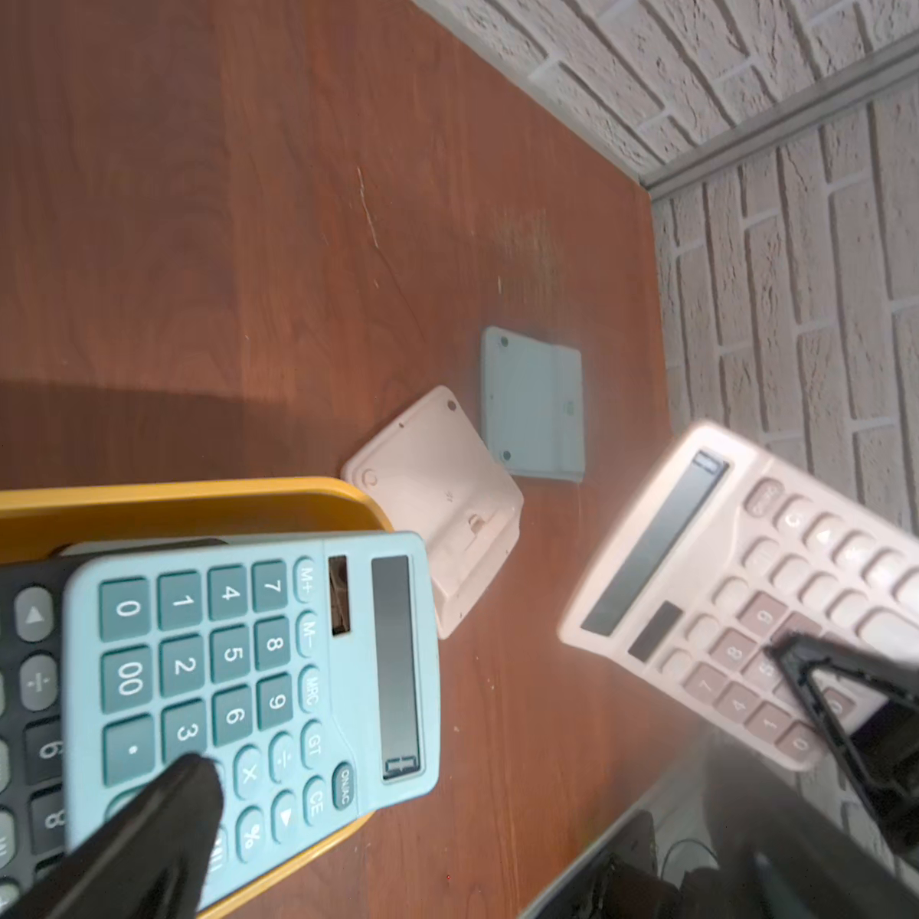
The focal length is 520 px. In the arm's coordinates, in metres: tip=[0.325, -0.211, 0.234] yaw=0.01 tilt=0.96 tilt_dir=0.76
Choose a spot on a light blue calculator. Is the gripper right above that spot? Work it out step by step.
Light blue calculator: pixel (256, 655)
Going straight down, the gripper lands at: (203, 657)
Offset right in the image ≈ 0.020 m
Offset up in the image ≈ -0.002 m
Image right, in the arm's axes = (cos(yaw), sin(yaw)) = (cos(0.01), sin(0.01)) = (1.000, 0.010)
Image up, in the arm's axes = (-sin(yaw), cos(yaw)) = (-0.010, 1.000)
Move = offset right · image right + offset up · image up = 0.020 · (1.000, 0.010) + (-0.002) · (-0.010, 1.000) = (0.020, -0.002) m
Target = tip + move = (0.325, -0.211) + (0.020, -0.002) = (0.345, -0.213) m
Distance to move = √(0.020² + (-0.002)²) = 0.02010 m
Lined up (within 0.02 m)? 0.02010 ≥ 0.02, so no
